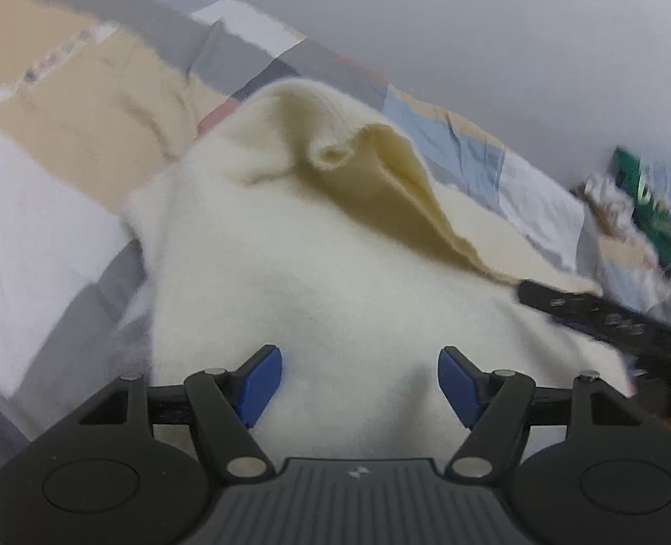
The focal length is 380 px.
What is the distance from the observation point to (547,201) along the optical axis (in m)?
0.605

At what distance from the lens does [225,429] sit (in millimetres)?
76

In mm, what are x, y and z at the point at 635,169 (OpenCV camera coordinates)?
(996, -347, 944)

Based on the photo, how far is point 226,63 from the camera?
17.51 inches

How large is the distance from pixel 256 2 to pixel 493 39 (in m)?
0.695

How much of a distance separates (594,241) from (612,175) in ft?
2.328

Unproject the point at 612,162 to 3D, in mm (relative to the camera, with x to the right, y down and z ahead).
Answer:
(958, -386, 1023)

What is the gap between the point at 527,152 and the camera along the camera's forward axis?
108.2cm

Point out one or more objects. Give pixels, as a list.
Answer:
- cream knit sweater (341, 271)

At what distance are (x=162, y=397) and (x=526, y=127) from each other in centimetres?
123.4

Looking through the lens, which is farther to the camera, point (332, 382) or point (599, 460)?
point (332, 382)

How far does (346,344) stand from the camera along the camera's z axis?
16.4cm

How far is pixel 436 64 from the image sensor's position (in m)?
0.946

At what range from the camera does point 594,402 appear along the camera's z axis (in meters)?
0.078

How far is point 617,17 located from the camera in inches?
26.93

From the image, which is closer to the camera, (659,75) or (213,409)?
(213,409)

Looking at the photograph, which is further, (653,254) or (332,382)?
(653,254)

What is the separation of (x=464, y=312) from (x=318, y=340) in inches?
3.23
